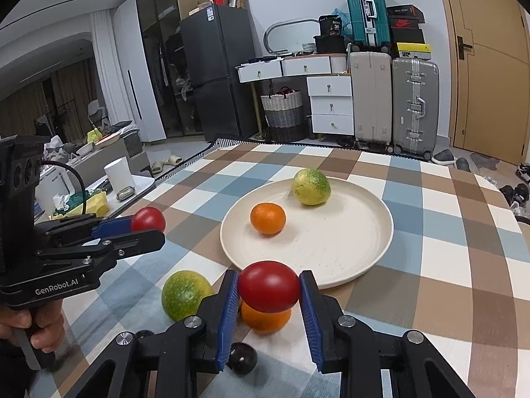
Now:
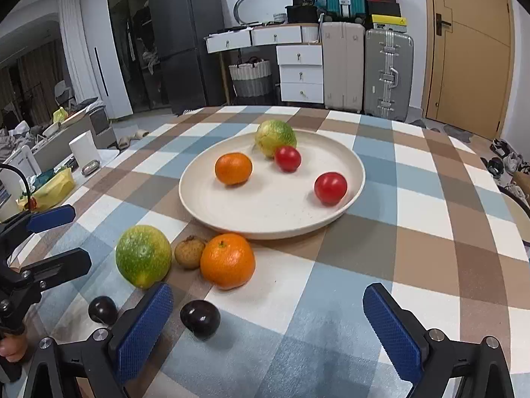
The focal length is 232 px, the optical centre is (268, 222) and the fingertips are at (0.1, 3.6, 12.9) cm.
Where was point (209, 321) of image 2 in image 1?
[248, 361]
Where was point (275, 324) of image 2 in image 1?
[305, 365]
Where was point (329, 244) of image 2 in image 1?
[357, 294]
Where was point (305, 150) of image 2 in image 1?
[338, 198]
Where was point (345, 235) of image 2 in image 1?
[372, 286]
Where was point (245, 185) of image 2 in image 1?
[281, 234]
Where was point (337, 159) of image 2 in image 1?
[368, 209]
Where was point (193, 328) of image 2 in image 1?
[234, 366]
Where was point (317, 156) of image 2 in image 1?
[350, 205]
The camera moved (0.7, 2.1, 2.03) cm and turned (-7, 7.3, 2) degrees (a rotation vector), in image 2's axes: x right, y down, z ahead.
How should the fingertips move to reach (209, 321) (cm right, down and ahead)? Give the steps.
Match in image 1: (248, 361)
Lens distortion: too large to triangulate
Depth by eye ≈ 13.3 cm
Right of the camera ≈ -3.7 cm
Down from the camera ≈ 6.2 cm
From the fingertips = (right, down, depth) − fingertips = (-3.7, 6.2, 13.3) − (0.1, 3.6, 12.9) = (-3.8, 2.6, 0.4) cm
Between the fingers? no
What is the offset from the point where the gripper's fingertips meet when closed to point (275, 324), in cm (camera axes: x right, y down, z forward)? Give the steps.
Match in image 1: (305, 365)
Lens distortion: too large to triangulate
Depth by eye ≈ 14.7 cm
Right of the camera ≈ 0.5 cm
Down from the camera ≈ 6.9 cm
From the fingertips = (right, down, depth) − fingertips = (0.5, 6.9, 14.7) − (0.1, 3.6, 12.9) = (0.4, 3.3, 1.8) cm
Between the fingers? no
